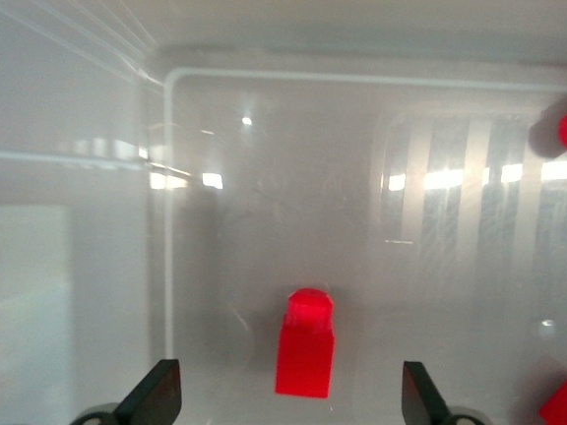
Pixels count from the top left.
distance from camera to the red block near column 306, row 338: 210 mm
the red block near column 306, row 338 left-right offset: 6 mm right
